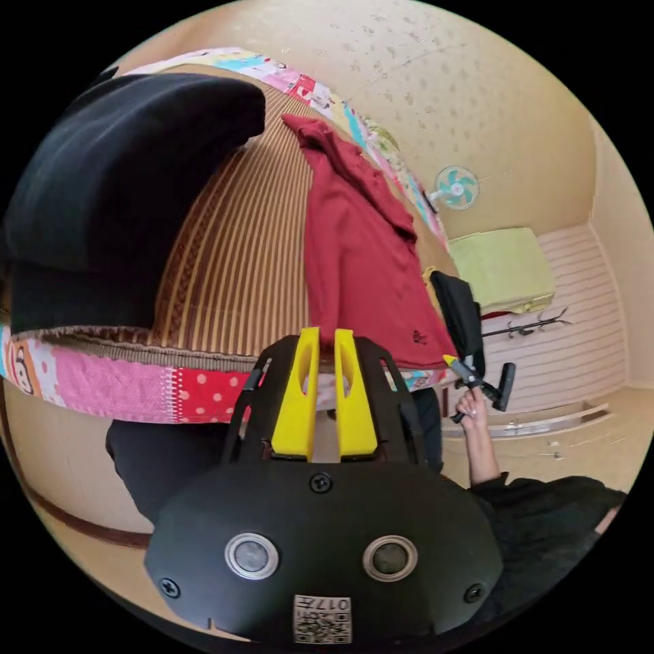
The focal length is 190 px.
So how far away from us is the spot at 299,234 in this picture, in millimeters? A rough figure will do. 237 mm
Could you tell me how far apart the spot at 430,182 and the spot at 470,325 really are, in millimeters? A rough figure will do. 1547 mm
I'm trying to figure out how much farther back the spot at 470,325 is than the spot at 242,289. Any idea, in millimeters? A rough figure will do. 405 mm
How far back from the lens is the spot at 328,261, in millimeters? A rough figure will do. 237 mm
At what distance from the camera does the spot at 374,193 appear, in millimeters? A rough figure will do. 404 mm
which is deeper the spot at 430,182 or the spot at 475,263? the spot at 475,263
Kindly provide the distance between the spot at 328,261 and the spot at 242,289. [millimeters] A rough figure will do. 116 mm
